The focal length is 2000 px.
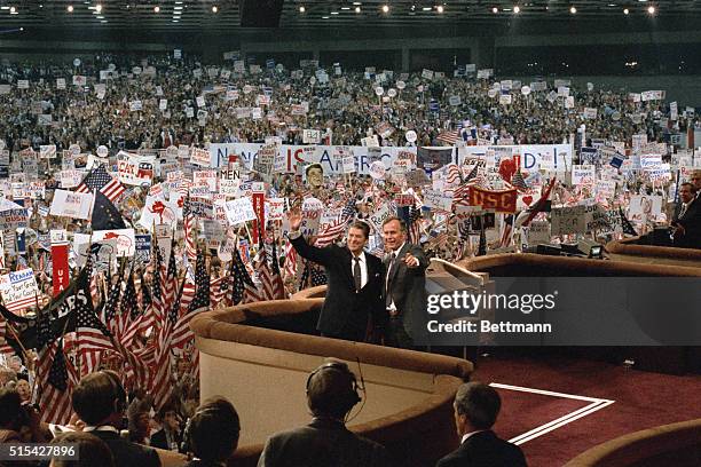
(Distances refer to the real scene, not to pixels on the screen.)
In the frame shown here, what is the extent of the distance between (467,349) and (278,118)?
179ft

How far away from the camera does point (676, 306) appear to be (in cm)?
1883

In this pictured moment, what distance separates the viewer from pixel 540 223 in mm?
30026

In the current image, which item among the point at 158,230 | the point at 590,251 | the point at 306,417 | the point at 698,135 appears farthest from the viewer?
the point at 698,135

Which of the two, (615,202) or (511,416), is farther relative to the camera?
(615,202)

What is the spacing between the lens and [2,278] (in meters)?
22.1

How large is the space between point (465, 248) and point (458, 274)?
1305 cm

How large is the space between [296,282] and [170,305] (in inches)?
254

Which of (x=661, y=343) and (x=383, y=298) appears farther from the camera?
(x=661, y=343)

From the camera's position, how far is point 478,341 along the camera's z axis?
18.4m

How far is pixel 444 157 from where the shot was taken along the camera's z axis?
47255 millimetres

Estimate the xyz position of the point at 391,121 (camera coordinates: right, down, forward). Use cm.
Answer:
(158, -433, 7757)

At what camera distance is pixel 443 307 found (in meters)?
17.2

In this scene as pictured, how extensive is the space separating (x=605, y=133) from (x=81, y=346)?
57863 millimetres

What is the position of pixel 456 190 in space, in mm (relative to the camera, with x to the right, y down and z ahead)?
(1884, -764, 35566)

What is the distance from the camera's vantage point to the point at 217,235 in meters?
30.1

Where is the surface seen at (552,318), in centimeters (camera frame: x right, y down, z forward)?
(202, 85, 1999)

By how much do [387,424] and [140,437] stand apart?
2125 mm

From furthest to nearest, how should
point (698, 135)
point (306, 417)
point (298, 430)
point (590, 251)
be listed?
point (698, 135) → point (590, 251) → point (306, 417) → point (298, 430)

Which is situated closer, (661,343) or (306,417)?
(306,417)

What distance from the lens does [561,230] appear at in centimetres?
2976

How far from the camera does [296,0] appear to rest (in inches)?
2790

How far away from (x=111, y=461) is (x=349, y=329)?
8044 mm
